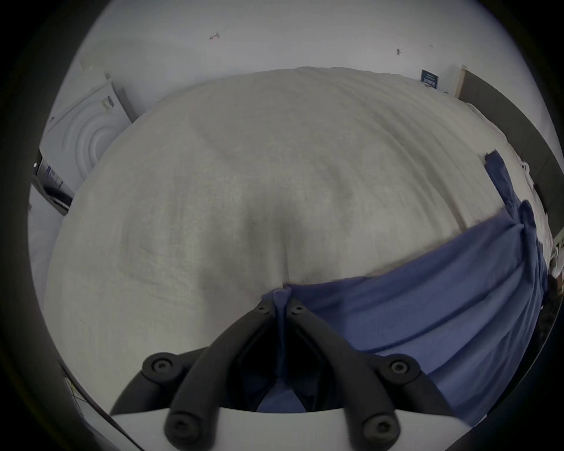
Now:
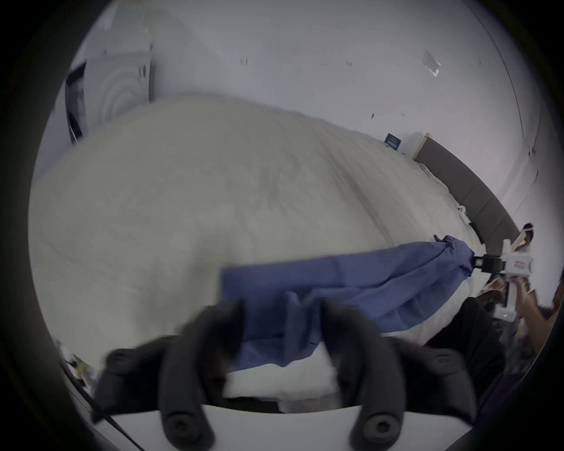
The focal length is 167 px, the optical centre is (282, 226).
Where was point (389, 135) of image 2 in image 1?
[423, 71]
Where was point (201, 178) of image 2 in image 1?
[148, 309]
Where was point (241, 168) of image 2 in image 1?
[209, 259]
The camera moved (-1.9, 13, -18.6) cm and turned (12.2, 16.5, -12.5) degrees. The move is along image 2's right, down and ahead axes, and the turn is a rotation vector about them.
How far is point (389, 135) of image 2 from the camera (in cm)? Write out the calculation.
Same point in image 1: (423, 71)
Lens distortion: too large to triangulate
Depth by eye ≈ 109.1 cm
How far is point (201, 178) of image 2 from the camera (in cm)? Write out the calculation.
Same point in image 1: (148, 309)
Lens distortion: too large to triangulate
Depth by eye ≈ 23.2 cm
